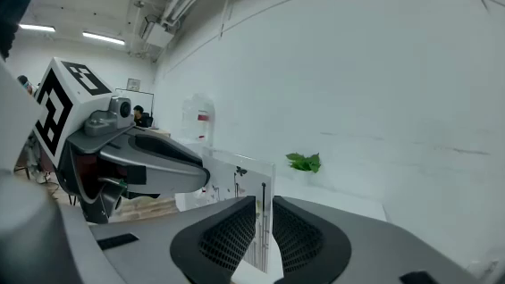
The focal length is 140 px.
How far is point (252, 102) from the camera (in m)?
1.017
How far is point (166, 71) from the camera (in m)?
2.642
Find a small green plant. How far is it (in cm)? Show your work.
Pixel: (300, 162)
Edge pixels: (290, 162), (320, 162)
Size in pixels = 320 - 290 = 30 px
Actual size ≈ 16.0 cm
Distance from the camera = focal length × actual size / size in pixels = 140 × 16.0 / 30 = 74.7 cm
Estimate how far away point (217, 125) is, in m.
1.264
